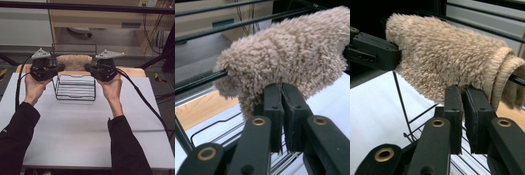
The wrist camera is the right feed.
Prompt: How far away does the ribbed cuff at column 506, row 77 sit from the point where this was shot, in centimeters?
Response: 8.9 centimeters

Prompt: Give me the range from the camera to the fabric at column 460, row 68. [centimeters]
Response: 10.1 centimeters

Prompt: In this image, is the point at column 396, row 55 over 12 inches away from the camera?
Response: no

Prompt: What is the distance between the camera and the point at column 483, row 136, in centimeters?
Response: 7.6 centimeters

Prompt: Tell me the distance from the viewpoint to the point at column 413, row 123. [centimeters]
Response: 39.3 centimeters

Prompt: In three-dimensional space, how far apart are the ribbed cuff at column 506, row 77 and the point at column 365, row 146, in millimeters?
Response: 357 millimeters

